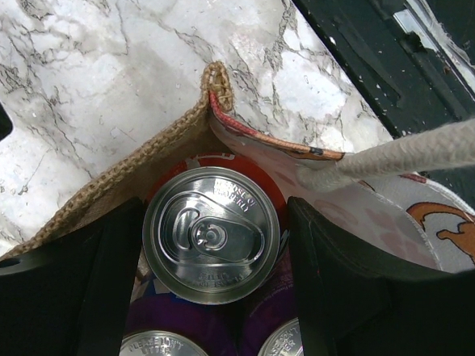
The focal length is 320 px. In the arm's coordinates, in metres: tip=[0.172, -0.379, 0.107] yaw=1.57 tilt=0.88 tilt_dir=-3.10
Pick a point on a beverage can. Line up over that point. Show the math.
Beverage can: pixel (211, 235)
Spot straight below the gripper: (216, 205)
Offset right in the image: about 0.001 m
Offset up in the image: about -0.008 m
Image right, in the arm's axes = (cos(yaw), sin(yaw)) = (cos(1.57), sin(1.57)) = (0.001, 1.000)
Image up, in the arm's axes = (-sin(yaw), cos(yaw)) = (-1.000, 0.001)
Move = offset right * image right + offset up * image up = 0.001 * (0.001, 1.000) + (-0.008) * (-1.000, 0.001) = (0.008, 0.001) m
Target = tip + move = (0.172, -0.379) + (0.008, 0.001) = (0.180, -0.378) m
Distance to move = sqrt(0.008^2 + 0.001^2) = 0.008 m
Lined up to begin with (within 0.02 m)? 0.008 < 0.02, so yes
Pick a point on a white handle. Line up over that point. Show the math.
White handle: pixel (407, 158)
Spot straight below the gripper: (216, 205)
Offset right in the image: about 0.049 m
Offset up in the image: about 0.020 m
Image right, in the arm's axes = (cos(yaw), sin(yaw)) = (cos(1.57), sin(1.57)) = (0.001, 1.000)
Image up, in the arm's axes = (-sin(yaw), cos(yaw)) = (-1.000, 0.001)
Move = offset right * image right + offset up * image up = 0.049 * (0.001, 1.000) + 0.020 * (-1.000, 0.001) = (-0.020, 0.049) m
Target = tip + move = (0.172, -0.379) + (-0.020, 0.049) = (0.152, -0.330) m
Distance to move = sqrt((-0.020)^2 + 0.049^2) = 0.053 m
Lined up to begin with (within 0.02 m)? 0.053 >= 0.02, so no
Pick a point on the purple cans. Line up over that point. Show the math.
Purple cans: pixel (160, 345)
Spot straight below the gripper: (216, 205)
Offset right in the image: about -0.020 m
Offset up in the image: about -0.053 m
Image right, in the arm's axes = (cos(yaw), sin(yaw)) = (cos(1.57), sin(1.57)) = (0.001, 1.000)
Image up, in the arm's axes = (-sin(yaw), cos(yaw)) = (-1.000, 0.001)
Move = offset right * image right + offset up * image up = -0.020 * (0.001, 1.000) + (-0.053) * (-1.000, 0.001) = (0.053, -0.020) m
Target = tip + move = (0.172, -0.379) + (0.053, -0.020) = (0.225, -0.399) m
Distance to move = sqrt(0.053^2 + (-0.020)^2) = 0.057 m
Lined up to begin with (within 0.02 m)? 0.057 >= 0.02, so no
